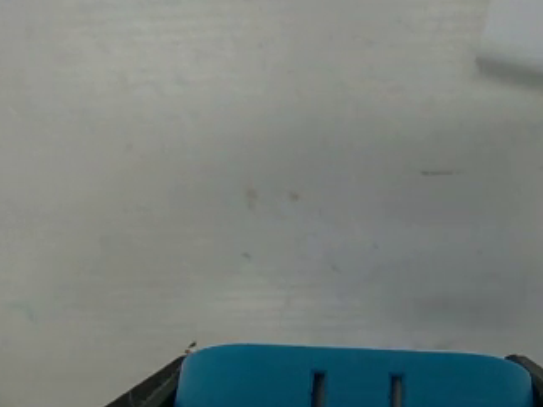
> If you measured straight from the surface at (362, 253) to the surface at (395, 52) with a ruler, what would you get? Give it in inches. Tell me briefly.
It comes to 2.5 inches.
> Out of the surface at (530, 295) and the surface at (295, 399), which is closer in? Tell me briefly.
The surface at (295, 399) is the nearer one.
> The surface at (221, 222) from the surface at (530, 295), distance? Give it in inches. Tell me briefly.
Close to 4.2 inches.
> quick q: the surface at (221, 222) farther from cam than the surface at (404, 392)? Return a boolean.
True
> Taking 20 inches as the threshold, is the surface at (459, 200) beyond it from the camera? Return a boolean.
False
